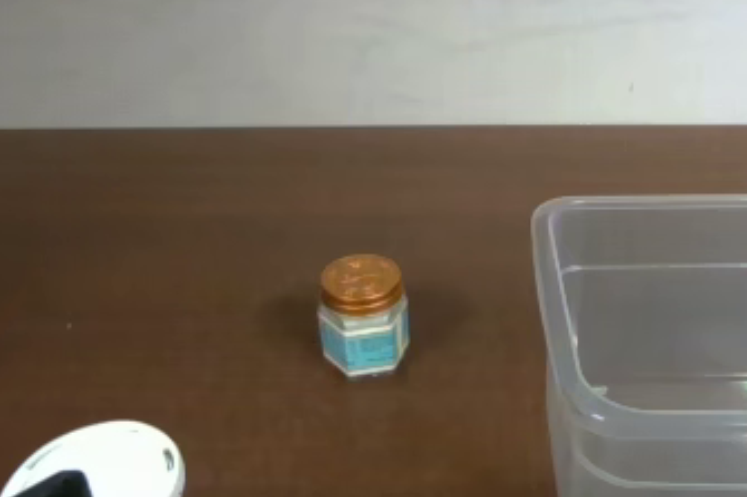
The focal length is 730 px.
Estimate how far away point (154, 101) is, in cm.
60.9
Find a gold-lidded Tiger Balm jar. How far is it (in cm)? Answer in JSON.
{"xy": [362, 319], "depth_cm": 34.1}
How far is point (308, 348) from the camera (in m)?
0.379
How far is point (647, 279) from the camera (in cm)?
32.2
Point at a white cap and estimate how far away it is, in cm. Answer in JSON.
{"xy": [121, 451], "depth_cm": 16.4}
